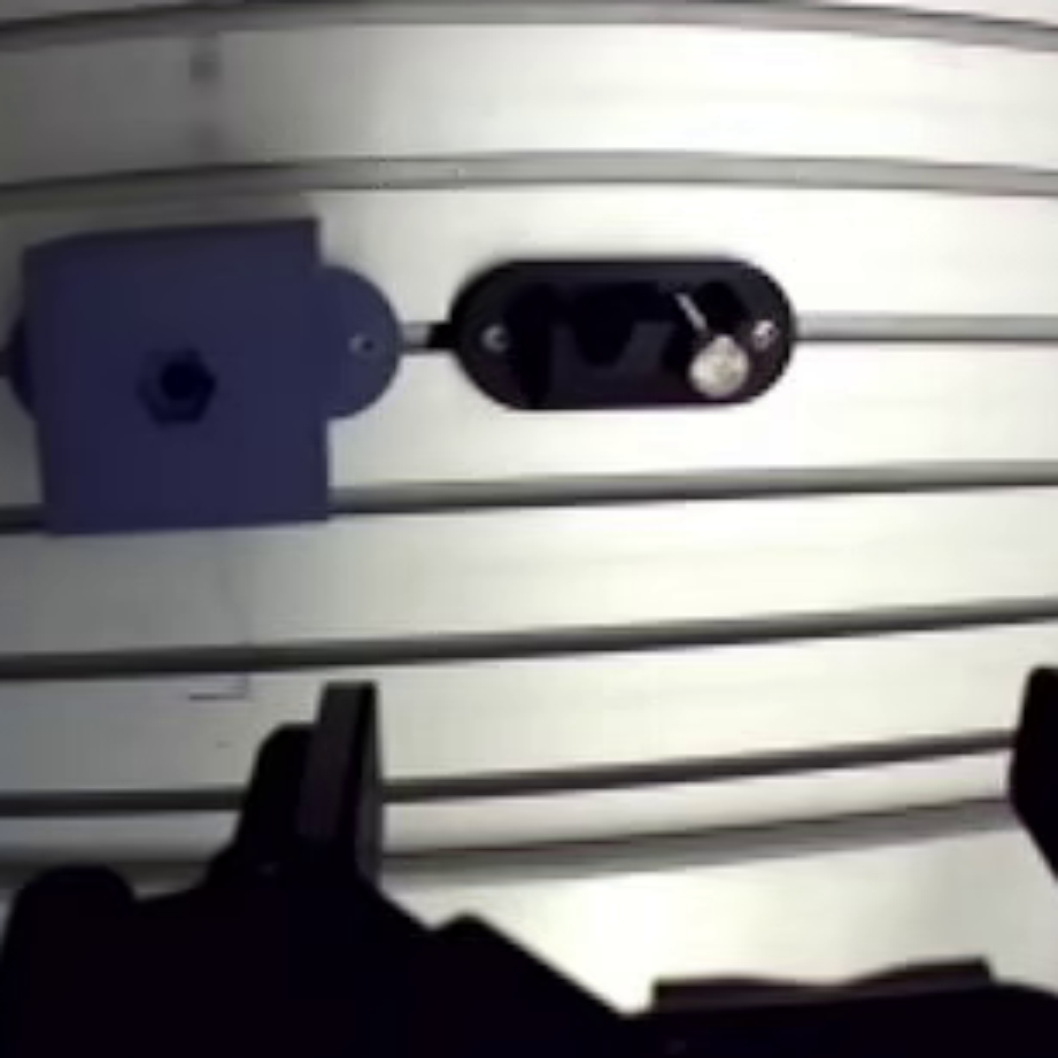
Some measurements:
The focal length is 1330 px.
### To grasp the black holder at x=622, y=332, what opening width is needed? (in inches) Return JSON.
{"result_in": 1.8}

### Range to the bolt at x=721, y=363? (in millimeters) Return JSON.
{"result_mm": 353}

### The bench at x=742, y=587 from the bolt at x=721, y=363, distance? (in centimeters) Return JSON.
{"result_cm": 9.8}

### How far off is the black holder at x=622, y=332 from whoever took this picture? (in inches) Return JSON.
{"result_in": 14.9}

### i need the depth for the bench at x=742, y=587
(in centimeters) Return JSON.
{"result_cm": 42.6}

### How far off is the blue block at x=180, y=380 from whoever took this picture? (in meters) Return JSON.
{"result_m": 0.330}

